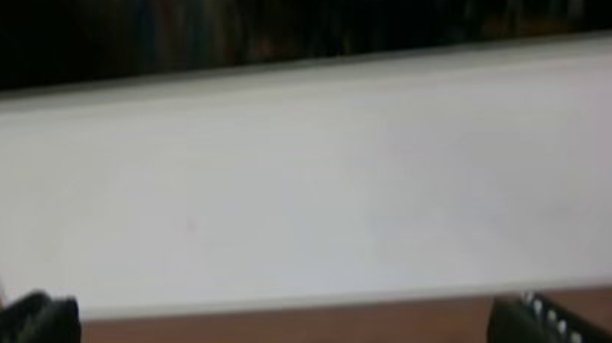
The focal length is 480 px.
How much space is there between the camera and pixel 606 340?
7.6cm

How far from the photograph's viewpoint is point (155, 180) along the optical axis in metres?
0.704

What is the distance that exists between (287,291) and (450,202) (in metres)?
0.291

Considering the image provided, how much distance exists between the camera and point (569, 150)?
691 millimetres

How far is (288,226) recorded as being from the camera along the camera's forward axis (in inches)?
29.00

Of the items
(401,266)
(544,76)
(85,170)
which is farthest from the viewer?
(401,266)

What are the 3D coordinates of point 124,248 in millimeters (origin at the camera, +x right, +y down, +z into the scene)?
(-286, 121, 751)

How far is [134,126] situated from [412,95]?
388mm

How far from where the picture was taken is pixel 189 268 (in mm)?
767

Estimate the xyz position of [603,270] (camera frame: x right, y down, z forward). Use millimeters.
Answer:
(464, 155, 775)

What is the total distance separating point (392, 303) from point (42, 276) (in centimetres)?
56.8

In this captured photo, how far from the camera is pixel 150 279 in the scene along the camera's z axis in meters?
0.776

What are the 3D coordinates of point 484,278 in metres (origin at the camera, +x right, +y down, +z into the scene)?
(0.281, 0.167, 0.778)

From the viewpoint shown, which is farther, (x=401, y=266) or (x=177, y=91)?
(x=401, y=266)

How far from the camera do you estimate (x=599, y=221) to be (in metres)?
0.739

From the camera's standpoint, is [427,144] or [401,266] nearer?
[427,144]

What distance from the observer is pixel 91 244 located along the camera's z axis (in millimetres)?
748

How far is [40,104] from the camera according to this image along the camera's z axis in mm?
664

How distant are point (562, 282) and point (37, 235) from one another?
82.9 centimetres

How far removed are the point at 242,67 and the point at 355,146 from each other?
0.640ft

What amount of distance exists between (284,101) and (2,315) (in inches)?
23.22

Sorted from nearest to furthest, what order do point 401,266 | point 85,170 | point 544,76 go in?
point 544,76
point 85,170
point 401,266

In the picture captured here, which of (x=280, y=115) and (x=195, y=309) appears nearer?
(x=280, y=115)
